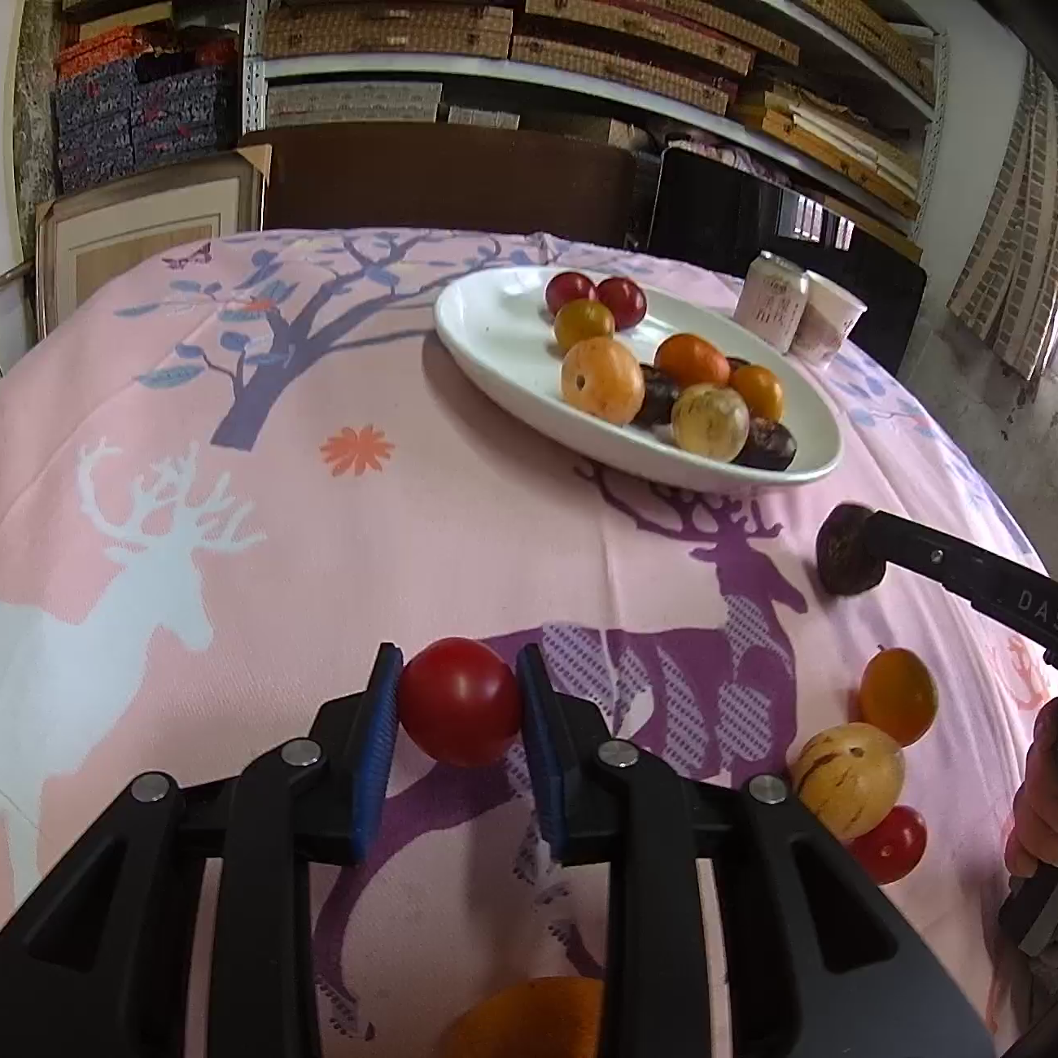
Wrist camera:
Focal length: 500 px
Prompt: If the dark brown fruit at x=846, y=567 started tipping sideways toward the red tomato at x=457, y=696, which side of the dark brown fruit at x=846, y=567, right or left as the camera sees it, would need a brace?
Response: left

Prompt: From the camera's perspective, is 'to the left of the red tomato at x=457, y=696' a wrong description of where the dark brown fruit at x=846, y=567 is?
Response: yes

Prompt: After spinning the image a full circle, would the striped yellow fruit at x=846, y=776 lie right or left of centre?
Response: right

